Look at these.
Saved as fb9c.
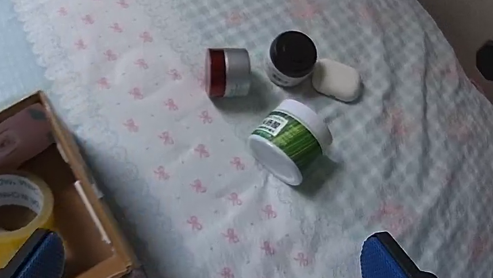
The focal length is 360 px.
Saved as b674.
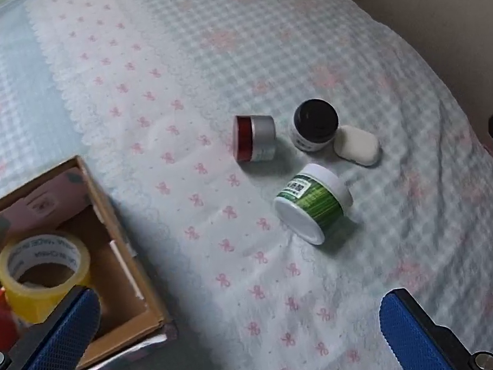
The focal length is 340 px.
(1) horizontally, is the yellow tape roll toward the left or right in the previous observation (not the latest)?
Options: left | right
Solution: left
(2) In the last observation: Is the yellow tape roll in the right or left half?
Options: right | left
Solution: left
